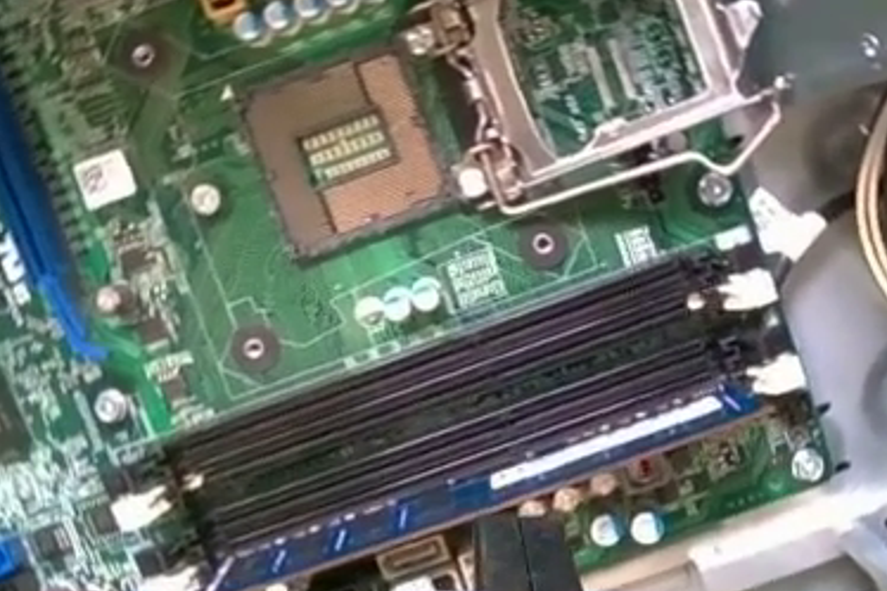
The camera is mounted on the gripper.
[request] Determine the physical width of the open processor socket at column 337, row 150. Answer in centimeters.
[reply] Roughly 4.0 centimeters.
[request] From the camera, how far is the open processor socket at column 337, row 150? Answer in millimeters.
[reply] The open processor socket at column 337, row 150 sits about 225 millimeters away.
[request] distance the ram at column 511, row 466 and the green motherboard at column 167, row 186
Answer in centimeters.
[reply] roughly 10.6 centimeters
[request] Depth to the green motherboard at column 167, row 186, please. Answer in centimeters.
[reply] That's 22.8 centimeters.
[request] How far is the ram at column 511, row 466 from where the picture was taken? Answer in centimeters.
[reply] It's roughly 21.7 centimeters from the lens.
